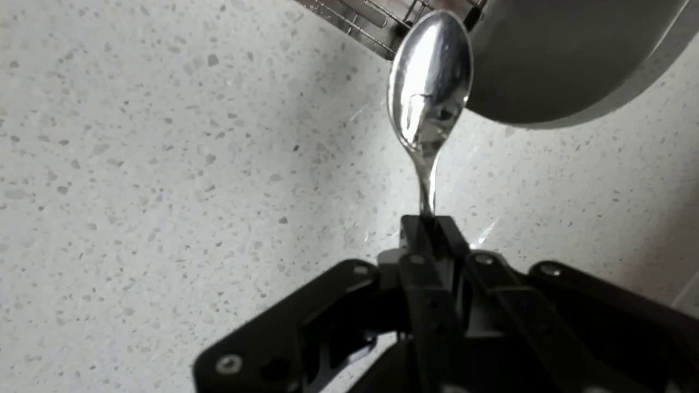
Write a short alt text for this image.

A black robotic gripper holds a piece of cutlery above a pale speckled countertop.

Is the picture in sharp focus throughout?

No, it's slightly soft

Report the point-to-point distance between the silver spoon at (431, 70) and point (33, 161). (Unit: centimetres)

15.7

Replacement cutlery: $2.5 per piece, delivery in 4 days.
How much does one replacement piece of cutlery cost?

Each replacement piece costs $2.5.

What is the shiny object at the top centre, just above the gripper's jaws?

A metal spoon

